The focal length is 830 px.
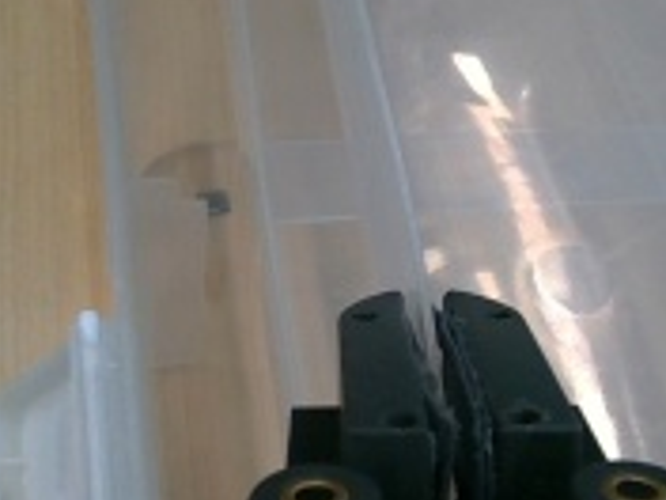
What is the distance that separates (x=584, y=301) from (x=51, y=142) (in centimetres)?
20.5

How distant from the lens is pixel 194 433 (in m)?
0.264

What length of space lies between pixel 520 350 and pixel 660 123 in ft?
0.608

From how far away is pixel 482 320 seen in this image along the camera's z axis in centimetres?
10.8

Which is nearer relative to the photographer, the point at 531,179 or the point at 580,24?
the point at 531,179

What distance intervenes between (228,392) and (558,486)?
0.205 metres

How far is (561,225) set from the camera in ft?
0.768

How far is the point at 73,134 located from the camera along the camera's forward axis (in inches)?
12.62

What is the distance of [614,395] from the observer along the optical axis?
0.220 m

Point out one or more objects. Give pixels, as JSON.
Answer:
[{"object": "inner tray", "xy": [357, 134]}]

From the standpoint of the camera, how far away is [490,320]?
0.109 meters

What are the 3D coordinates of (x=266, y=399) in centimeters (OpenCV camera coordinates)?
(-2.2, 5.0, 27.3)

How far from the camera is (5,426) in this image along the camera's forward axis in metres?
0.203

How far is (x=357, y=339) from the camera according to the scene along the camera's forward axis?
10.2 centimetres

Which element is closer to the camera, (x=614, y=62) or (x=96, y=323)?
(x=96, y=323)

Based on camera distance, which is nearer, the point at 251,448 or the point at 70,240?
the point at 251,448

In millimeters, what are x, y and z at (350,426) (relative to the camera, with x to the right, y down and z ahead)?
(2, 17, 79)

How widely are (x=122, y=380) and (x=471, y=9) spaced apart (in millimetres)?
157
